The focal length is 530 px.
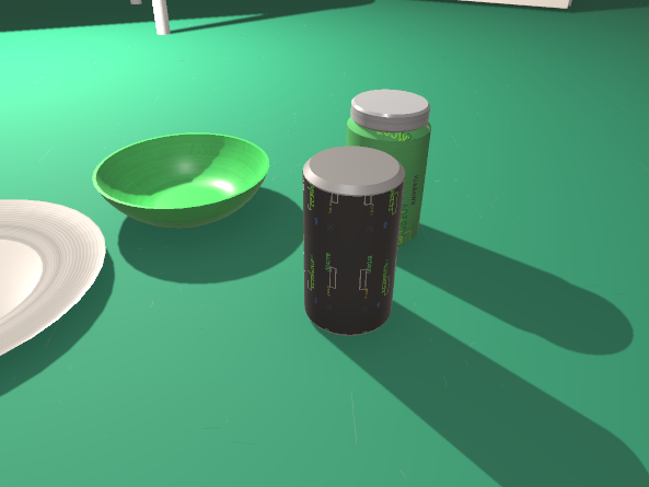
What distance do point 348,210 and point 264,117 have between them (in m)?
0.46

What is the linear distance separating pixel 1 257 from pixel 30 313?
3.86 inches

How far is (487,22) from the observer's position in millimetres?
1298

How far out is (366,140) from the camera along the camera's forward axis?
417 mm

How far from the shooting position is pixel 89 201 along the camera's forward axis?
0.54m

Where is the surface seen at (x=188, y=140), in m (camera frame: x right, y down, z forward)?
(-0.146, -0.111, 0.570)

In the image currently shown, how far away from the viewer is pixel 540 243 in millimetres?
483

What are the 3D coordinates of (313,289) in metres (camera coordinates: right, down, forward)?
(-0.007, 0.032, 0.369)

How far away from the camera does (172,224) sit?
46.4 centimetres

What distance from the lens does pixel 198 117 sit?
732mm

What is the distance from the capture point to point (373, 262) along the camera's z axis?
344 mm

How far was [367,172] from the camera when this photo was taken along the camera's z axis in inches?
12.93

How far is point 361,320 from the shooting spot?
1.214 feet

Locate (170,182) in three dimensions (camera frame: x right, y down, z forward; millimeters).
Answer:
(-162, -65, 558)

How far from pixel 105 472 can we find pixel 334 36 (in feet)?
3.40
